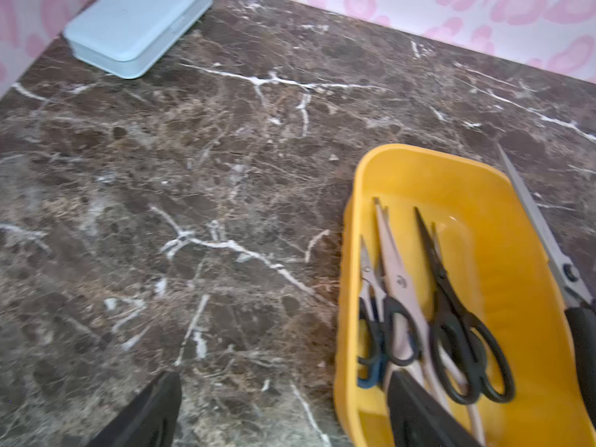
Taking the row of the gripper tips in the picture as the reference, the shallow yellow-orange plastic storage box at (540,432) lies below it.
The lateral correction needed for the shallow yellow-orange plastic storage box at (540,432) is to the right.
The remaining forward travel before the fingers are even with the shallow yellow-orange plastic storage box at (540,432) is 4.6 cm.
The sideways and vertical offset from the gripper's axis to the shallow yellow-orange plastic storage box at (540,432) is 18.2 cm to the right and 11.4 cm down.
